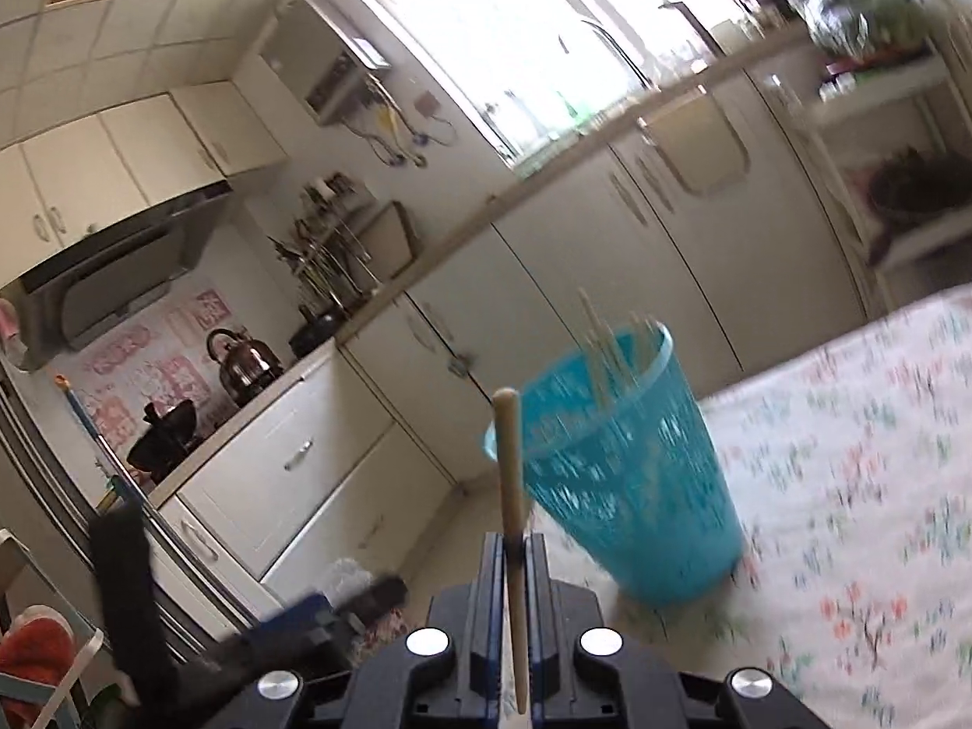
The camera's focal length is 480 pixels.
Would a robot that picked up the kettle and carried it to the blue basket located at <629, 477> need to move it farther from the camera or closer to the camera?
closer
For the kettle to end up at the blue basket located at <629, 477>, does it shift right or left?
right
Does the blue basket located at <629, 477> come in narrower than 70 mm? (yes/no)
No
In the image, should the kettle move up or down to reach the blue basket located at <629, 477>?
down
